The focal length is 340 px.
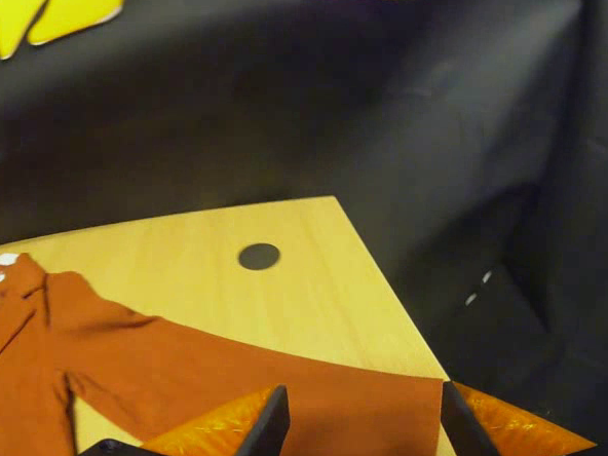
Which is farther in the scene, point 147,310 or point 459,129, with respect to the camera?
point 459,129

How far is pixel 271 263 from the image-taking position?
1.211 feet

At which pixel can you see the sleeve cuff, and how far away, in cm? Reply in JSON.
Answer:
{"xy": [376, 434], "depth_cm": 17.7}

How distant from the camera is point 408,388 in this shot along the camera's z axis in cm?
20.7

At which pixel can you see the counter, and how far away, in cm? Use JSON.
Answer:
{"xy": [314, 285], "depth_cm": 32.7}

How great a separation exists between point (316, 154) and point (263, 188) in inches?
4.35

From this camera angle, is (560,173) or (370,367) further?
(560,173)

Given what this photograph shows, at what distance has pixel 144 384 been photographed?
0.23 meters

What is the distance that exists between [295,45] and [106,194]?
41.5cm

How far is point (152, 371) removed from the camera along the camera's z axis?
240 mm

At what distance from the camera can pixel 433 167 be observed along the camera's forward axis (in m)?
0.53

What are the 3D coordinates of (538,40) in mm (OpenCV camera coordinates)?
(358, -370, 357)

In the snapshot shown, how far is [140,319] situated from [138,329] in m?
0.01

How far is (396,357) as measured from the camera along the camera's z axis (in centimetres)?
23.1

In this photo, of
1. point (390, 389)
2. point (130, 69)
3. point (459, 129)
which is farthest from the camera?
point (459, 129)

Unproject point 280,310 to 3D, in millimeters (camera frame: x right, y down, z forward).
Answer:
(-23, 85, 295)

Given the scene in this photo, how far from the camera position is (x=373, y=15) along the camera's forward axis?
1.238ft

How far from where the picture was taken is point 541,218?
49.9 centimetres

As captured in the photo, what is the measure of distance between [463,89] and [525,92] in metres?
0.12
